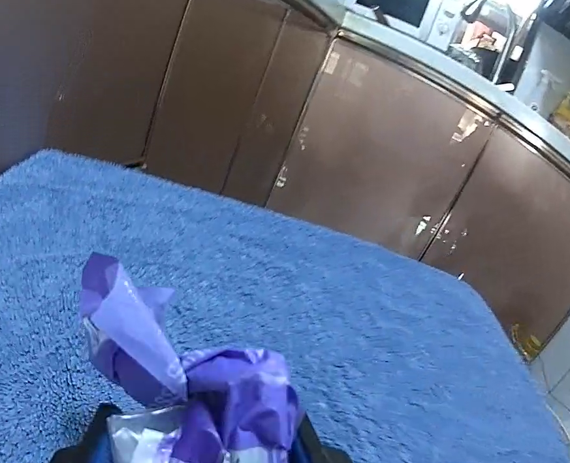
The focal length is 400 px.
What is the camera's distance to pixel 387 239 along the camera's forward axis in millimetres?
1075

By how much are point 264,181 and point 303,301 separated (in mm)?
778

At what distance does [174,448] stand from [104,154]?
460 mm

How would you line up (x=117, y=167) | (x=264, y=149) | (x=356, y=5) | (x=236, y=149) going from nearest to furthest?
(x=117, y=167), (x=236, y=149), (x=264, y=149), (x=356, y=5)

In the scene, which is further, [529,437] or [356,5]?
[356,5]

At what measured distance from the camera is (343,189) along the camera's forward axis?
1087 mm

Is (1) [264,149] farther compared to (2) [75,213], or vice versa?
(1) [264,149]

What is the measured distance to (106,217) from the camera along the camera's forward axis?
0.310 m

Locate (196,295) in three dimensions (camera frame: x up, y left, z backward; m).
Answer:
(-0.044, 0.061, -0.270)

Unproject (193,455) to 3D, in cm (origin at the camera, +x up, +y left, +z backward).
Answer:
(-5.8, 2.2, -9.0)

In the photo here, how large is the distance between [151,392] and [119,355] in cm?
1.5

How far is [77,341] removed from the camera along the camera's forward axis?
0.192 meters

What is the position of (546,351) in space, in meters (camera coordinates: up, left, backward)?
(-0.283, -0.760, -0.927)

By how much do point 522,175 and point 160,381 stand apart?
1.033 m

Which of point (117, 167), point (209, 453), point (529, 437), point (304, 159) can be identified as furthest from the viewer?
point (304, 159)

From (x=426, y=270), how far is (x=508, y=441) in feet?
0.836

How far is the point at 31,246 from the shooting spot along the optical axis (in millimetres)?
242

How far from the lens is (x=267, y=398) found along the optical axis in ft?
0.329

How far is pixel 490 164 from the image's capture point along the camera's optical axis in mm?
917

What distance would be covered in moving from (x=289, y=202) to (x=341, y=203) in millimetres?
152

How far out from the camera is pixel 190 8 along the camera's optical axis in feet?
1.545

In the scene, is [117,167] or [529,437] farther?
[117,167]

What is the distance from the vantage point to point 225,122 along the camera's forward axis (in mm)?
725
